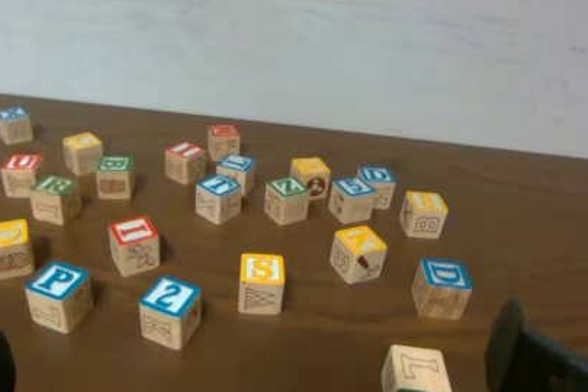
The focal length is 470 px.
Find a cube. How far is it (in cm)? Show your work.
Position in the image: (414, 376)
Edge pixels: (382, 382), (450, 390)
Apparent size = √((450 - 382)² + (390 - 382)²) = 68 px
Actual size ≈ 3.6 cm
Depth = focal length × actual size / apparent size = 470 × 3.6 / 68 = 24.9 cm
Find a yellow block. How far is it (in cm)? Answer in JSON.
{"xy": [5, 233], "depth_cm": 34.0}
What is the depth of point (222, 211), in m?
0.411
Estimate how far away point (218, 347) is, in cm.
30.4
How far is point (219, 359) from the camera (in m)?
0.296
